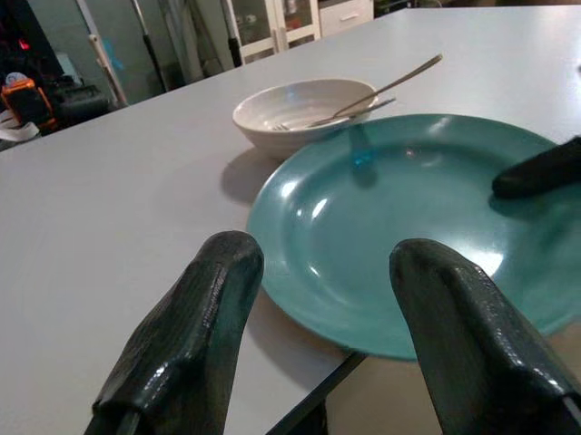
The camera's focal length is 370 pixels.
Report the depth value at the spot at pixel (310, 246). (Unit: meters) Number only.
0.256
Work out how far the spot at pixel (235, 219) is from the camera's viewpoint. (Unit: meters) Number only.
0.322
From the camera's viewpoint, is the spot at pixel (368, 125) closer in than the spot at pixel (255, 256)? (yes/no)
No.
